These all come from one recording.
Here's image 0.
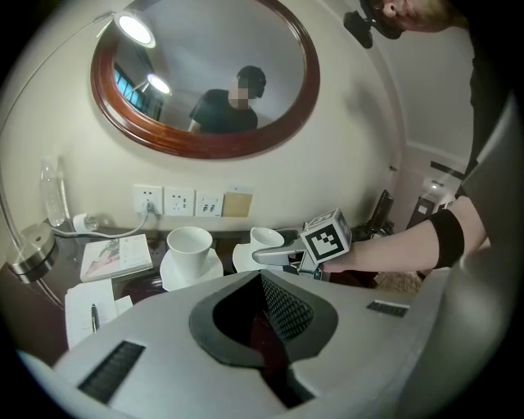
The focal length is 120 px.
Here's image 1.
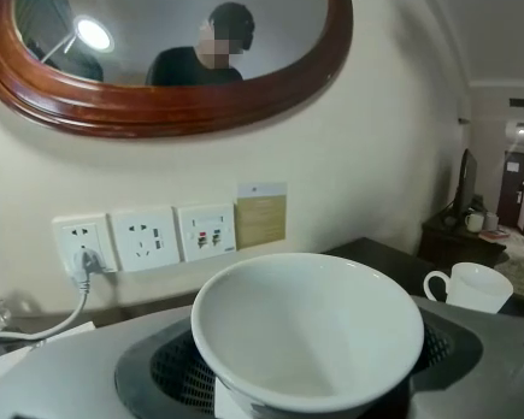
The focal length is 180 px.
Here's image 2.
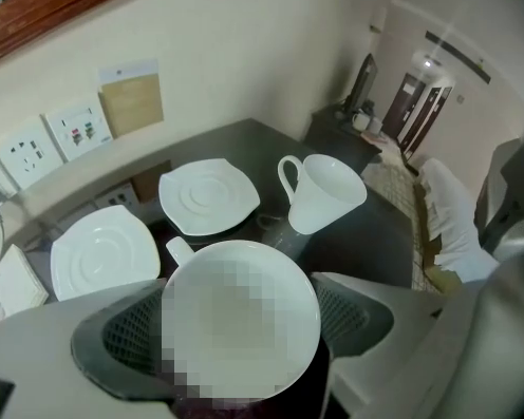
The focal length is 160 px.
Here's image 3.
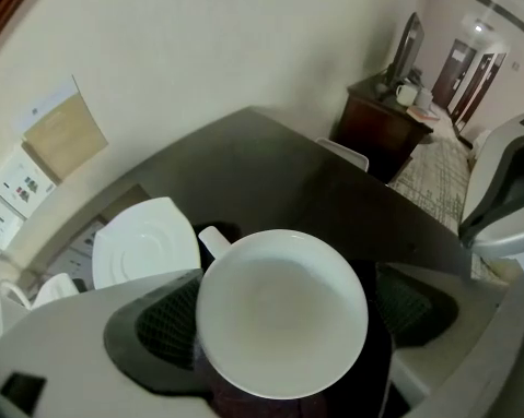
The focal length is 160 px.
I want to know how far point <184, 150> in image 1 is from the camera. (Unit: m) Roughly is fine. 0.26
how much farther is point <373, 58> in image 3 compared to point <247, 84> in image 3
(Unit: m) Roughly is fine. 0.32
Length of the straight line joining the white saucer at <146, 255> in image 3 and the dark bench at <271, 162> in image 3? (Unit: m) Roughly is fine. 0.21
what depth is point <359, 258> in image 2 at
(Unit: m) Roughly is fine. 0.24
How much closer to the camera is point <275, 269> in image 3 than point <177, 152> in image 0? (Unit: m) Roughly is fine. 0.17
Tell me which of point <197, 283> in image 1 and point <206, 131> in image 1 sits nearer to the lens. point <206, 131> in image 1
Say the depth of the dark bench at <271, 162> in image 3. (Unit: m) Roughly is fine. 0.25
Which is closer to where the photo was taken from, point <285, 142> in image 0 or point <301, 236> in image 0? point <301, 236> in image 0
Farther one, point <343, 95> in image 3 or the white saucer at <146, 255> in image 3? point <343, 95> in image 3
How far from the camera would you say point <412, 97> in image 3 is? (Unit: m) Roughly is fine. 0.51
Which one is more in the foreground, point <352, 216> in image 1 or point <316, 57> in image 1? point <316, 57> in image 1
